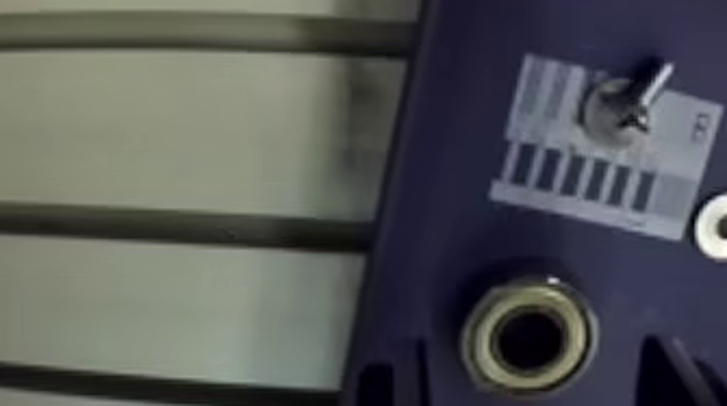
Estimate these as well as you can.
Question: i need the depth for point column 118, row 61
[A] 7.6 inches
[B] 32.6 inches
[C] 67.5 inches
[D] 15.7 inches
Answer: [A] 7.6 inches

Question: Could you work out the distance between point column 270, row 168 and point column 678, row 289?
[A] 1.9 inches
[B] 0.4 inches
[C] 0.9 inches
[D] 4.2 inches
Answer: [D] 4.2 inches

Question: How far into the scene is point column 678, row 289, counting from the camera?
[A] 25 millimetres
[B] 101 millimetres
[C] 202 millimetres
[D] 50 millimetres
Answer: [C] 202 millimetres

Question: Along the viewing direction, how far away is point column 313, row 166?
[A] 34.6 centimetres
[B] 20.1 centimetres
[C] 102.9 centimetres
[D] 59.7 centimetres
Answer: [B] 20.1 centimetres

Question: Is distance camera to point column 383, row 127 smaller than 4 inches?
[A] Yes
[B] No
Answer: [B] No

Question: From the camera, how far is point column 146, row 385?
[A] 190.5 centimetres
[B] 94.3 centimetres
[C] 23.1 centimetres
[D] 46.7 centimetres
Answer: [C] 23.1 centimetres

